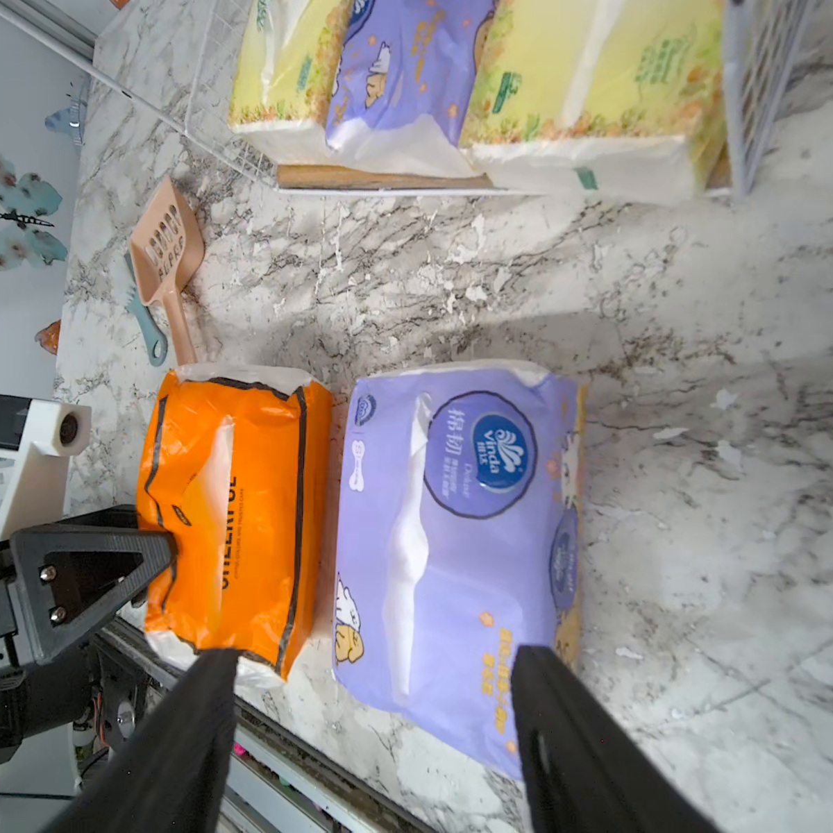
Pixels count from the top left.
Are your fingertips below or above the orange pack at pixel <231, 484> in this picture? In the picture, the fingertips are below the orange pack at pixel <231, 484>.
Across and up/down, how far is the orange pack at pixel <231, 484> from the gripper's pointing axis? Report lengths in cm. Move the gripper 7.0 cm left and 5.2 cm down.
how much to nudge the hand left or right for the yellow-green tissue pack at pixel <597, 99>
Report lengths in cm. Around 8.3 cm right.
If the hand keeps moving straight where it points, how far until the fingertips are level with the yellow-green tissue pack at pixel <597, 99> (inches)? 5.3 in.
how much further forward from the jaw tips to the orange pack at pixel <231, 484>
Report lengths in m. About 0.140 m, forward only.
